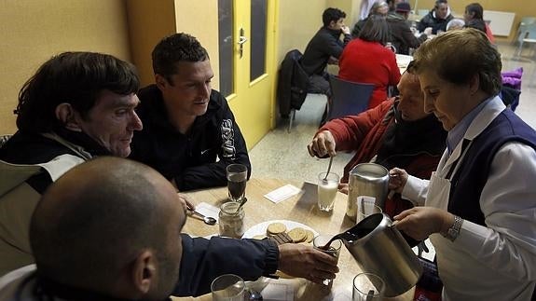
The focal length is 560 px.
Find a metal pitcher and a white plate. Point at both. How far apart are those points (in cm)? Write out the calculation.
Metal pitcher: at (383, 253), depth ≈ 134.3 cm
White plate: at (265, 225), depth ≈ 166.9 cm
Gap in the image plane ≈ 28.9 cm
Depth gap = 166.9 − 134.3 = 32.6 cm
Distance = √(gap in the image plane² + depth gap²) = √(28.9² + 32.6²) = 43.6 cm
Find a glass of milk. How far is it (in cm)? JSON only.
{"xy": [327, 190], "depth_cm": 175.8}
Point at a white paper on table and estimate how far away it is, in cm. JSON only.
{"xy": [282, 193], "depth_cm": 187.3}
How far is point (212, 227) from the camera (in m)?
1.688
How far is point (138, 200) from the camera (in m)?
1.020
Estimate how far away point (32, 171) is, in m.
1.329
